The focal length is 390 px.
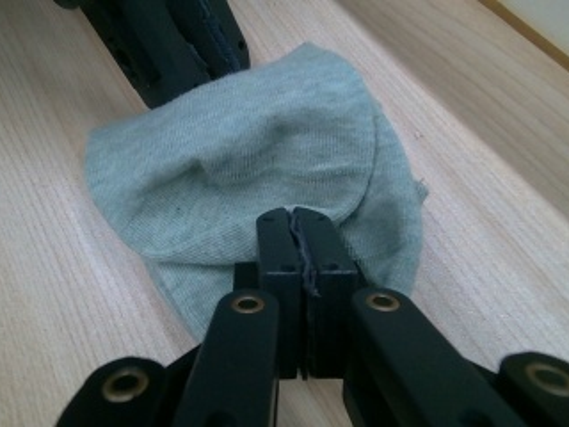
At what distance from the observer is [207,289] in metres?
0.10

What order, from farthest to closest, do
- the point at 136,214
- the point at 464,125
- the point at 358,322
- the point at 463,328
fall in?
the point at 464,125
the point at 463,328
the point at 136,214
the point at 358,322

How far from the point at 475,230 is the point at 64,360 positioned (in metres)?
0.13

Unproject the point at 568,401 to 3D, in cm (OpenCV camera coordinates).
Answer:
(3.5, 2.4, 5.1)

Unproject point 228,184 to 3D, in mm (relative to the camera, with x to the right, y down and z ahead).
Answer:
(-13, -7, 90)

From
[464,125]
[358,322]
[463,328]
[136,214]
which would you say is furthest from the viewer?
[464,125]

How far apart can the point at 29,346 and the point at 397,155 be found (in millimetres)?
119

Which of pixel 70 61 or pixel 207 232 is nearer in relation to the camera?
pixel 207 232

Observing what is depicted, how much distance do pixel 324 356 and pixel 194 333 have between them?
0.04m

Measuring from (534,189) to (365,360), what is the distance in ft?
0.33

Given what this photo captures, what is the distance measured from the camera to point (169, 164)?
0.289 ft

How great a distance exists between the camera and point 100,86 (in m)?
0.14

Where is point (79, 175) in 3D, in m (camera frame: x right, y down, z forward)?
(-0.073, -0.014, 0.132)

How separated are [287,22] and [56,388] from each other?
0.15 m

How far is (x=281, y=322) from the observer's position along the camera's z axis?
7.1 cm

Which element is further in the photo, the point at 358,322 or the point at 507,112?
the point at 507,112

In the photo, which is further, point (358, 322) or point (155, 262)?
point (155, 262)

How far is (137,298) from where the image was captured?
116mm

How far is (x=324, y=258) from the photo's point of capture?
0.238 feet

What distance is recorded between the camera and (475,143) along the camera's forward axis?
0.438 feet

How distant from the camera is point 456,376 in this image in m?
0.05

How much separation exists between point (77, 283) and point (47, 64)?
0.307ft

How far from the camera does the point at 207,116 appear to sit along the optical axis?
0.10m
